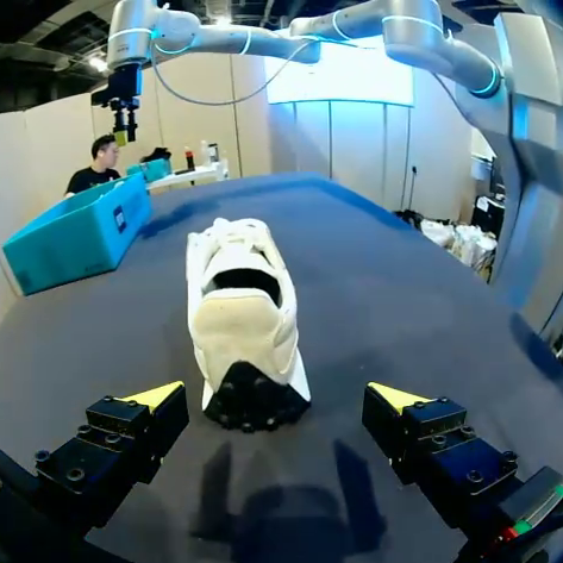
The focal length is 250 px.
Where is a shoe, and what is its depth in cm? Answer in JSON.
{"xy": [244, 304], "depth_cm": 13.5}
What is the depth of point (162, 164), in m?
1.578
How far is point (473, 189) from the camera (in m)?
2.085
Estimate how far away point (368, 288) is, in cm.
33.2
